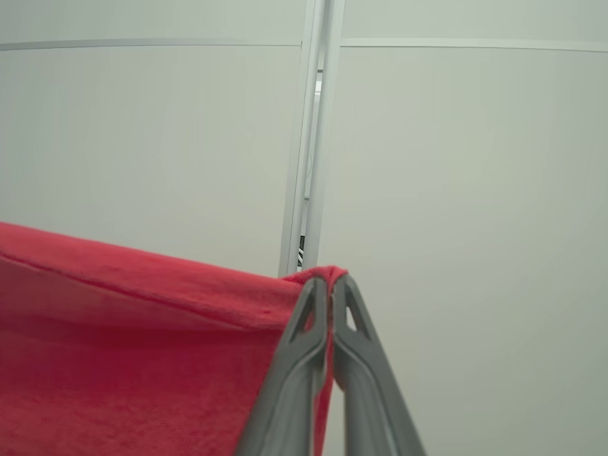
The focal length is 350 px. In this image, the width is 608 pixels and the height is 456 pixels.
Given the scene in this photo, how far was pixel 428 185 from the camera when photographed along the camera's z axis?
2.139 ft

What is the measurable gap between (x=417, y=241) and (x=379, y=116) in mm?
250

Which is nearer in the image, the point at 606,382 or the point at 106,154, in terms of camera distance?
the point at 606,382

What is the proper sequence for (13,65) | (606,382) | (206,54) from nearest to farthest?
1. (606,382)
2. (206,54)
3. (13,65)

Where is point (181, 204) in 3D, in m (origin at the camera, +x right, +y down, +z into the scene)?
(-0.246, -0.046, 0.735)

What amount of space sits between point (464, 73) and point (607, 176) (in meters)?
0.314

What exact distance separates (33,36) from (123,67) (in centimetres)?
25.0

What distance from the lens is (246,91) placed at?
2.348 feet

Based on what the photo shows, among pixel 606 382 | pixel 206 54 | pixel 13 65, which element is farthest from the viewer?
pixel 13 65

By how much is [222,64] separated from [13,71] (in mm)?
509

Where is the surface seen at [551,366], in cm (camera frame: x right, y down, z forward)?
(43.4, 24.4, 59.2)

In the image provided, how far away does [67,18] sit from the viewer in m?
0.800

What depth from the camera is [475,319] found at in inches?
24.54

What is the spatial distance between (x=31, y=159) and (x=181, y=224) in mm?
392

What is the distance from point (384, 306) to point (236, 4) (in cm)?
67.1

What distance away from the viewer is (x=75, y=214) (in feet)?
2.567

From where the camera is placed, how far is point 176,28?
2.457ft

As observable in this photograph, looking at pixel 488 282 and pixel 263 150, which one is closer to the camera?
pixel 488 282

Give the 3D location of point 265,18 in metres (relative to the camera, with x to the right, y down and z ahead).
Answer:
(-0.077, -0.419, 0.713)

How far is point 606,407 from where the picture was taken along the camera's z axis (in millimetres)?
569

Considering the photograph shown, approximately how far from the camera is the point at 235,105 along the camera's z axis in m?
0.719

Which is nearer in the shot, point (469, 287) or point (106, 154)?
point (469, 287)

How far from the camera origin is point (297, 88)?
2.275 ft
